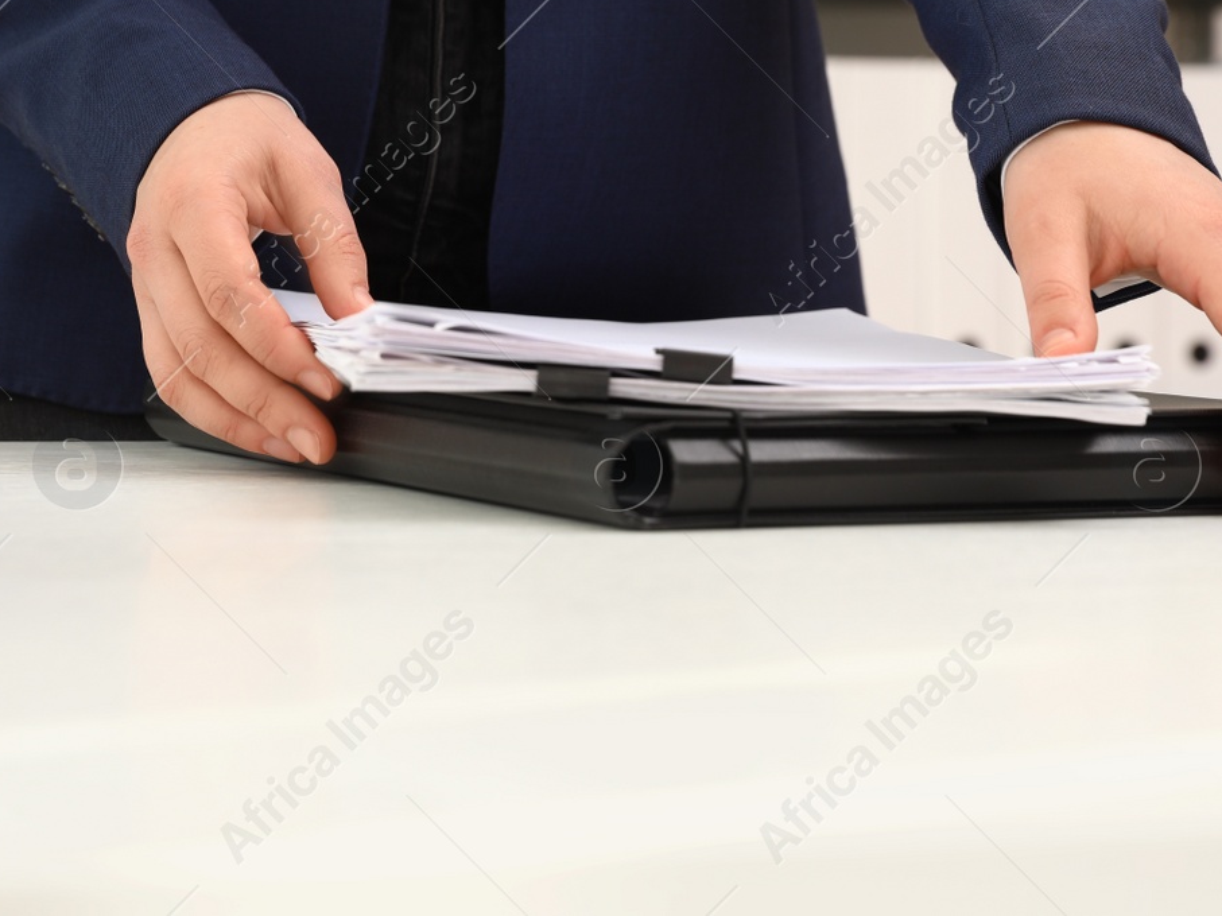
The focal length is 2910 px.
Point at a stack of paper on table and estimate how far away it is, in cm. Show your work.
Location: (747, 344)
Opposite edges: (282, 305), (1148, 383)
Size in the image = √((1148 - 282)² + (383 - 305)²) = 870 px
Real size ≈ 28.5 cm
Depth = focal length · real size / size in the image = 2910 · 28.5 / 870 = 95.3 cm
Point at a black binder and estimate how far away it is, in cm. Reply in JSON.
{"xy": [786, 462], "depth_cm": 91.9}
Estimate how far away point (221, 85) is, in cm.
105.4
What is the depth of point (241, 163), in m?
1.01
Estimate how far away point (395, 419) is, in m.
0.98
